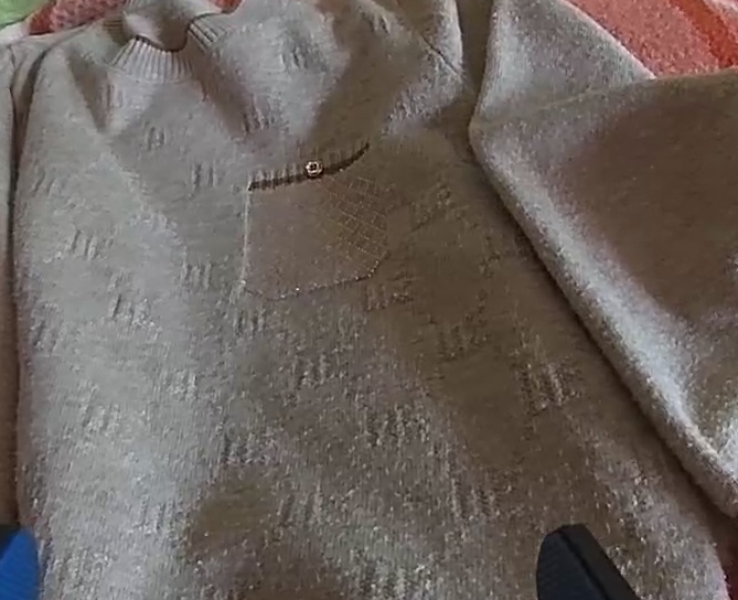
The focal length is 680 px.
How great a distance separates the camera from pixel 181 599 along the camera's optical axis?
22.8 cm

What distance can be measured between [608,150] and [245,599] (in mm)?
247

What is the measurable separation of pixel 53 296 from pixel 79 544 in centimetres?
12.4

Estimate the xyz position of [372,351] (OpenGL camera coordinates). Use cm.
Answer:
(0.2, -2.2, -29.3)

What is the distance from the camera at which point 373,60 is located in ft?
1.294

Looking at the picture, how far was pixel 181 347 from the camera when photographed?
317 mm

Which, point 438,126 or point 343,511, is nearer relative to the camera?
point 343,511

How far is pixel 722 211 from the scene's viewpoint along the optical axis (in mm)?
257

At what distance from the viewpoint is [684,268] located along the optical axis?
10.36 inches

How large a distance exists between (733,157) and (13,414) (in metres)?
0.338

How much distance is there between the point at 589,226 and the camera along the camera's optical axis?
289 millimetres

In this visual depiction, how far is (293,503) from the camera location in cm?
24.9

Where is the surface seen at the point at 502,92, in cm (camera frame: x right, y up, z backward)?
(7.1, 10.9, -34.1)

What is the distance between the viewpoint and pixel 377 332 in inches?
11.80

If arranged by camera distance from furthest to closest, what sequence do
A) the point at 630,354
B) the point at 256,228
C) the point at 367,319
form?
1. the point at 256,228
2. the point at 367,319
3. the point at 630,354

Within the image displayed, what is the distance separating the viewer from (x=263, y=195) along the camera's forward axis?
379mm

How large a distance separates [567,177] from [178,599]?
0.245m

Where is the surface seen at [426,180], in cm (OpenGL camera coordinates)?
(2.9, 5.9, -33.3)

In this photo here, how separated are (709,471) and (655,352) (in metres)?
0.056

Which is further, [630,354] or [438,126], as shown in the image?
[438,126]

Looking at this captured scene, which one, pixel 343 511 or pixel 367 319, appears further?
pixel 367 319

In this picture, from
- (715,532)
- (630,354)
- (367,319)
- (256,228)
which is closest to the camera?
(715,532)

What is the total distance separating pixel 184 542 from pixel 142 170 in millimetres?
241
